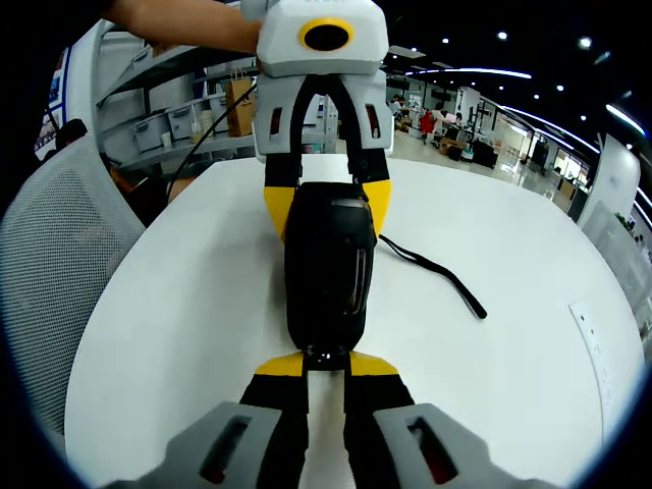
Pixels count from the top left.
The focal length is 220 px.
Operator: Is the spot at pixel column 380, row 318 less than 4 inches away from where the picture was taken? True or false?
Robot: False
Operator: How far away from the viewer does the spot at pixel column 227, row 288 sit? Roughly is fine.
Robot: 7 inches
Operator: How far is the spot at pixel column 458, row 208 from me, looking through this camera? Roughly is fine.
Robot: 12 inches
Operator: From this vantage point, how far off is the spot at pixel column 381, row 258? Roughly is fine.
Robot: 8 inches
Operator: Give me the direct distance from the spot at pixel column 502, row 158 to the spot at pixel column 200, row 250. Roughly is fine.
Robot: 251 inches
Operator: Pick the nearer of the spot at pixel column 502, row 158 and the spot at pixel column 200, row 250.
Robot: The spot at pixel column 200, row 250
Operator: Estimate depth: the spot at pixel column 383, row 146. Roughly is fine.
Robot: 5 inches
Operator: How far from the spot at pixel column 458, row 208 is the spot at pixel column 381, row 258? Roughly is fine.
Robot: 8 inches
